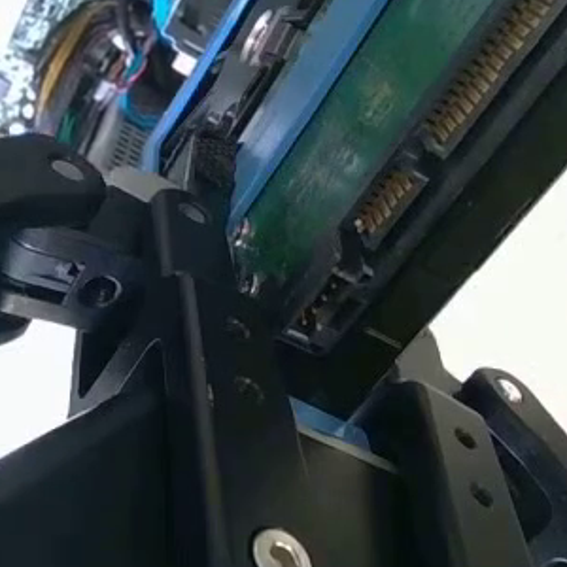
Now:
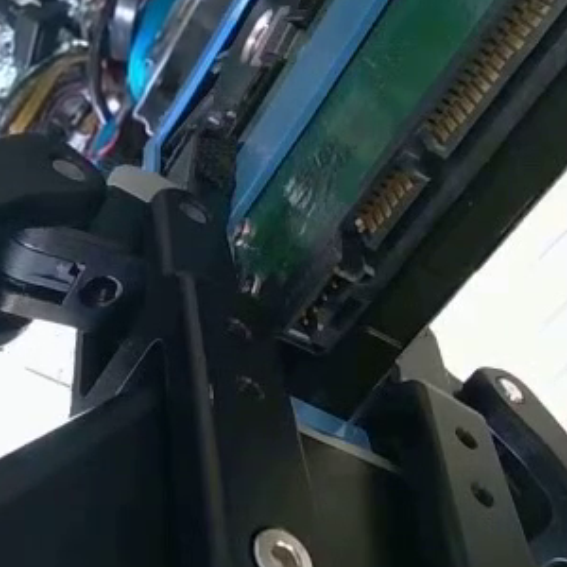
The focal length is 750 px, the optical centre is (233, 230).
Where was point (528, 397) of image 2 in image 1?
on the gripper
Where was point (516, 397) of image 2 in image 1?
on the gripper
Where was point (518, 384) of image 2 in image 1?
on the gripper
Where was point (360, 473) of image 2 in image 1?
on the gripper
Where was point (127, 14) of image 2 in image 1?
out of view
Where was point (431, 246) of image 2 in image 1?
on the gripper
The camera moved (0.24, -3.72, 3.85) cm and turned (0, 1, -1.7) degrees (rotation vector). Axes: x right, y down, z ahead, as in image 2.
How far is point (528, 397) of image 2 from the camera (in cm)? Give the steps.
Match in image 1: it moves with the camera, so can't triangulate
Estimated depth ≈ 11.7 cm
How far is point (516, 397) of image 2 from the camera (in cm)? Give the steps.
Match in image 1: it moves with the camera, so can't triangulate
Estimated depth ≈ 11.5 cm
